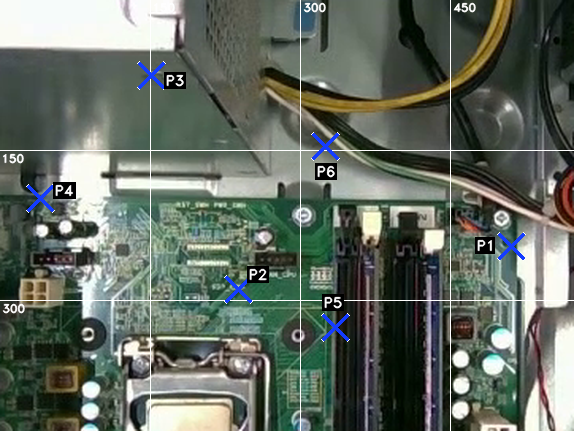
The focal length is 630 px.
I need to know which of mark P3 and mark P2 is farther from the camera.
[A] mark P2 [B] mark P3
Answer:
A
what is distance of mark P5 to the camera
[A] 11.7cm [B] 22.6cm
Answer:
B
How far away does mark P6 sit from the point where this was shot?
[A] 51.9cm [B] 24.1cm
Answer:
B
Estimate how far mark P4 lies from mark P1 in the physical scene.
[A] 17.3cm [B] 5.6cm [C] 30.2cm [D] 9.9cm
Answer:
A
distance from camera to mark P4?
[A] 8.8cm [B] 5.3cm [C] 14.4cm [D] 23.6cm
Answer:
D
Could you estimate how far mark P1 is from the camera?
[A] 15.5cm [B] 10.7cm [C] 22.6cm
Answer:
C
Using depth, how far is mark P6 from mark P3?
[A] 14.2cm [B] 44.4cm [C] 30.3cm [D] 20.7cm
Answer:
A
